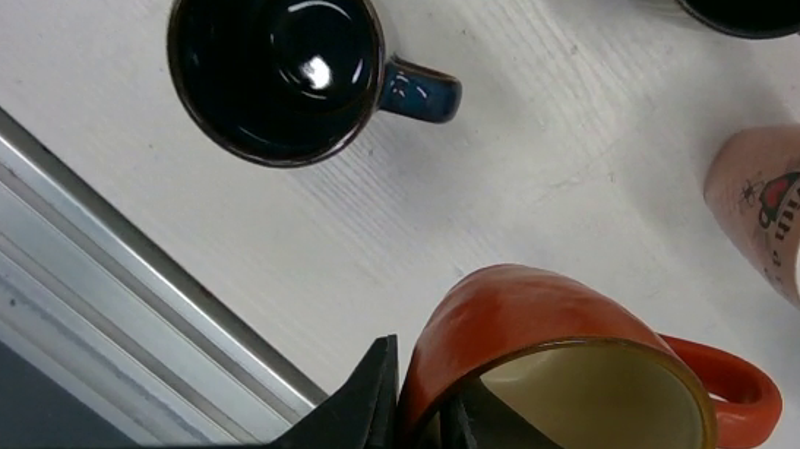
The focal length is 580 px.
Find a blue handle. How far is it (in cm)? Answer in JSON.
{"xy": [426, 94], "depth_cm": 17.7}
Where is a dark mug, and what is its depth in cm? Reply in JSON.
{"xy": [282, 65], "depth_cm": 23.0}
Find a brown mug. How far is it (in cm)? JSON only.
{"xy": [610, 389], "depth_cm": 14.3}
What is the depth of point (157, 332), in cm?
28.6
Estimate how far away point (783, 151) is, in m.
0.201
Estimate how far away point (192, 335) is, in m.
0.288
